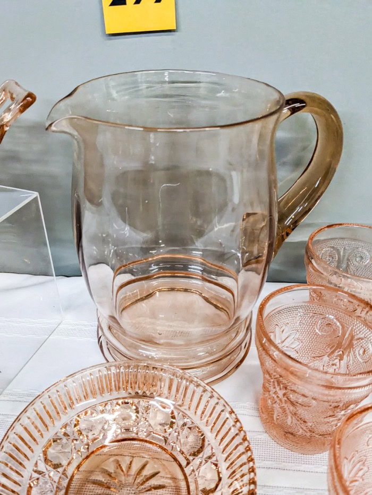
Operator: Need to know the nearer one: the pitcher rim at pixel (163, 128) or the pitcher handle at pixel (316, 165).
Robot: The pitcher rim
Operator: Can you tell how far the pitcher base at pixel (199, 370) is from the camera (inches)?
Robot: About 18in
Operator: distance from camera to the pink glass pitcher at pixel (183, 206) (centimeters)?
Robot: About 46cm
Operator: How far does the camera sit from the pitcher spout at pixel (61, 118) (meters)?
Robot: About 0.40m
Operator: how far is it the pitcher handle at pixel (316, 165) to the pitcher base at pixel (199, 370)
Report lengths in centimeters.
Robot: About 17cm
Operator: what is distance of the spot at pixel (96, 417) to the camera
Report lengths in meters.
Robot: About 0.43m
